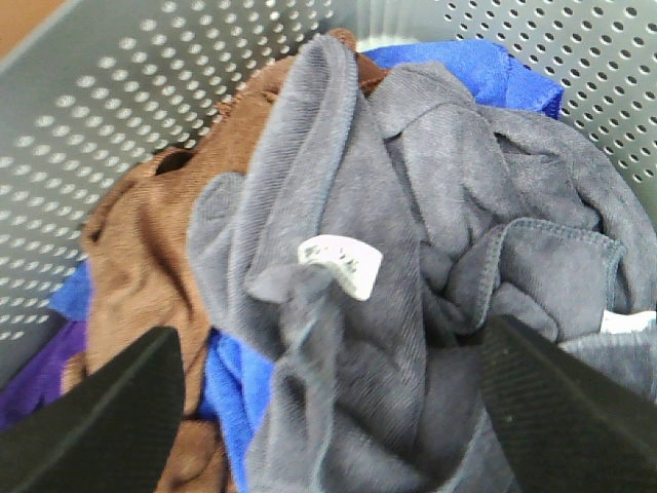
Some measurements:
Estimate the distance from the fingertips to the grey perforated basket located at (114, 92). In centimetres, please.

14.6

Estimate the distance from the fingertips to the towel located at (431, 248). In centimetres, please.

14.0

